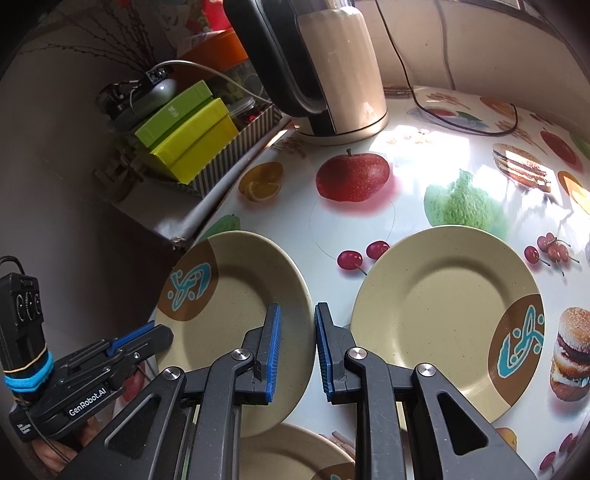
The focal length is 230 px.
Prompt: Tell me how far into the scene point 252,420 sits, measured from the camera.
[1] 15.7 inches
[2] 4.0 inches
[3] 8.0 inches
Response: [2] 4.0 inches

Prompt: Is point 395,330 less than 2 inches out from the lens?
[1] No
[2] Yes
Response: [1] No

Prompt: distance camera point 427,134
[1] 8.9 inches
[2] 17.0 inches
Response: [1] 8.9 inches

Prompt: I want to know how far point 434,168 is from point 184,290.
[1] 10.7 inches
[2] 15.1 inches
Response: [1] 10.7 inches

Prompt: In terms of depth, which comes first from the camera: point 434,168 or point 239,87?
[1] point 434,168
[2] point 239,87
Response: [1] point 434,168

Prompt: I want to know how far point 218,166 is from the camera.
[1] 5.3 inches
[2] 8.3 inches
[3] 12.9 inches
[4] 20.0 inches
Response: [3] 12.9 inches

Prompt: How far from the camera would you say point 184,290 is?
[1] 6.8 inches
[2] 3.4 inches
[3] 1.7 inches
[4] 0.8 inches
Response: [1] 6.8 inches

